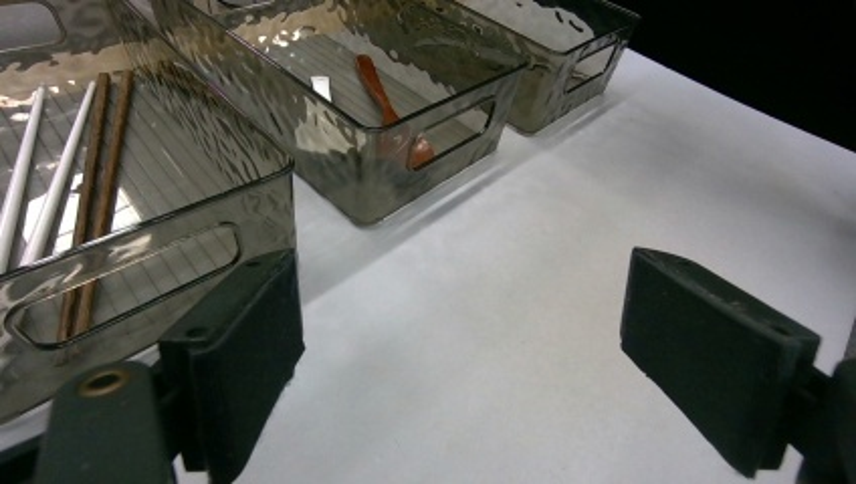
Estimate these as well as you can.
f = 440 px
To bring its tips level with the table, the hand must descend 124 mm.
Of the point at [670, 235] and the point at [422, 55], the point at [422, 55] is higher.
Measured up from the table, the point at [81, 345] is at 28 mm.
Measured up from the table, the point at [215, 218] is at 66 mm.
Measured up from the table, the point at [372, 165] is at 53 mm.
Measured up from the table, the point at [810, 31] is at 69 mm.
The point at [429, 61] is 37 mm above the table.
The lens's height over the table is 210 mm.
